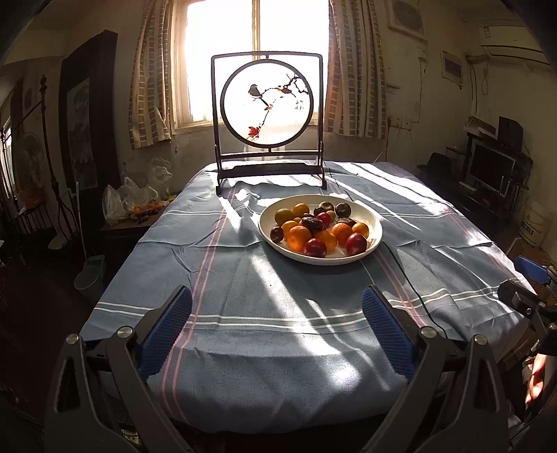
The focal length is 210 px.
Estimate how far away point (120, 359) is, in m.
0.047
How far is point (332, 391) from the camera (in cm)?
17.0
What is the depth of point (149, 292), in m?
0.302
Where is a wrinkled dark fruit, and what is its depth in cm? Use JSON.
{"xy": [343, 209], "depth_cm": 48.3}
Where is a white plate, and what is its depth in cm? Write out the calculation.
Position in the image: (364, 214)
Endpoints: (259, 220), (380, 239)
Span in pixels = √((380 − 259)² + (239 − 220)²) = 122 px
Physical span ≈ 25.0 cm
Depth = focal length × physical span ÷ span in pixels = 210 × 25.0 ÷ 122 = 43.0 cm
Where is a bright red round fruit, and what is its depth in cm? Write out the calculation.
Position in the image: (316, 249)
Endpoints: (304, 245), (326, 250)
Span in pixels = √((326 − 304)² + (250 − 245)²) = 23 px
Physical span ≈ 3.7 cm
Depth = focal length × physical span ÷ span in pixels = 210 × 3.7 ÷ 23 = 33.8 cm
